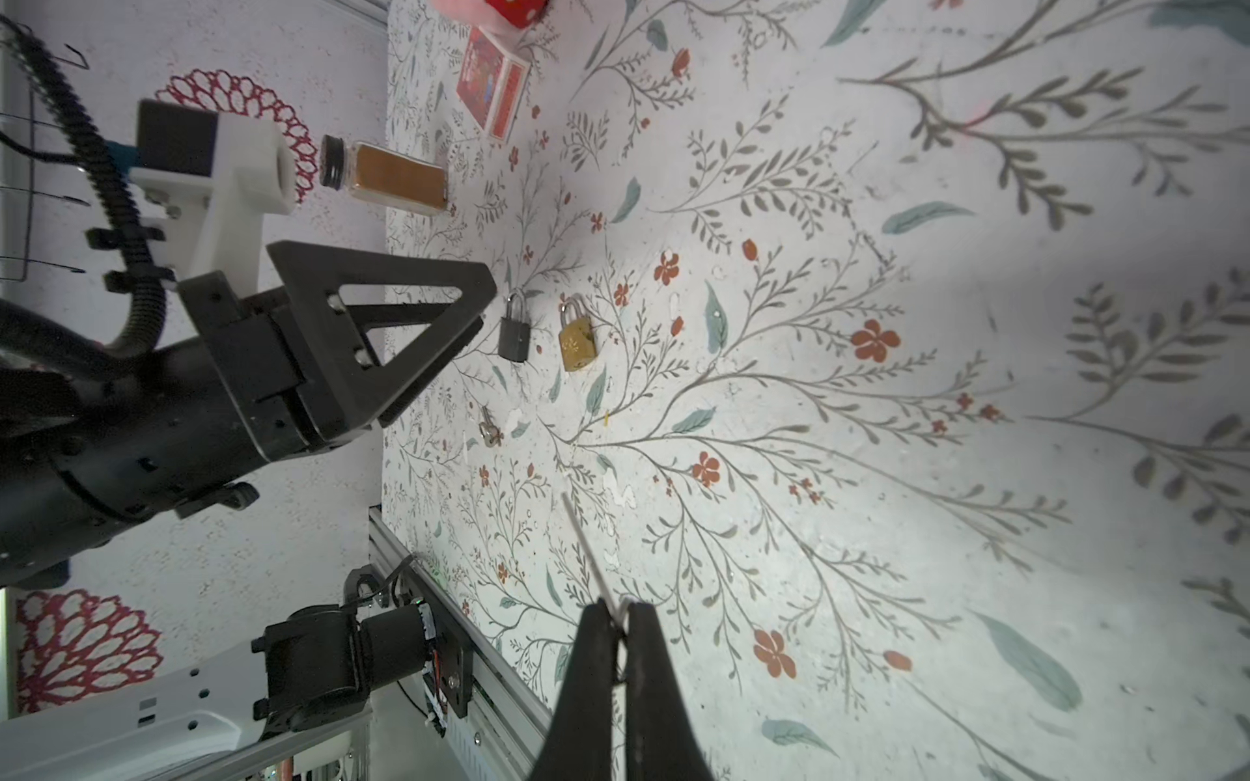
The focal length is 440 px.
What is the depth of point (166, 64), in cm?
54.2
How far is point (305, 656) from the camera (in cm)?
36.4
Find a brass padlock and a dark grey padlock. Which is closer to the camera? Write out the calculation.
Brass padlock: pixel (579, 351), depth ≈ 26.7 cm
Dark grey padlock: pixel (514, 329), depth ≈ 32.6 cm
Depths: 26.7 < 32.6
Closer to the camera: brass padlock
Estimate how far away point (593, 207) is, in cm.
27.0
